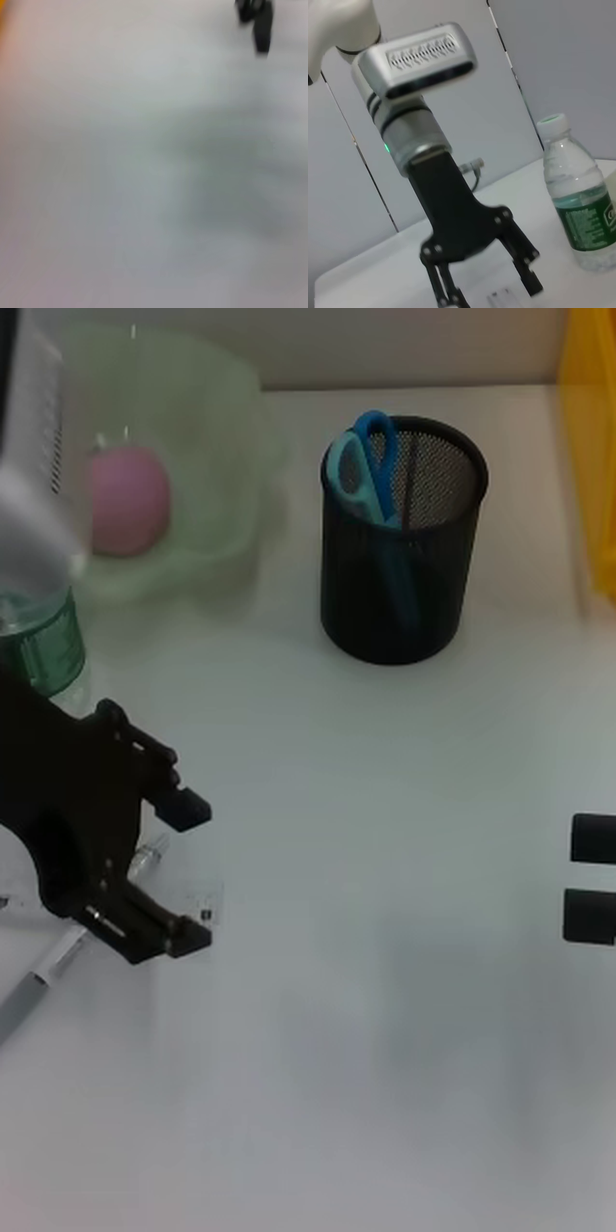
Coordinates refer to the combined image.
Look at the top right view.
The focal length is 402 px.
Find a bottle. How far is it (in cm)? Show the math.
Location: (580, 199)
Opposite edges: (550, 116), (607, 269)
Apparent size = √((607 − 550)² + (269 − 116)²) = 163 px
True size ≈ 18.0 cm
Depth = focal length × true size ÷ apparent size = 402 × 18.0 ÷ 163 = 44.4 cm
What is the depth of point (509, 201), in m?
0.79
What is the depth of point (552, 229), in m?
0.60
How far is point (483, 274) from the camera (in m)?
0.55
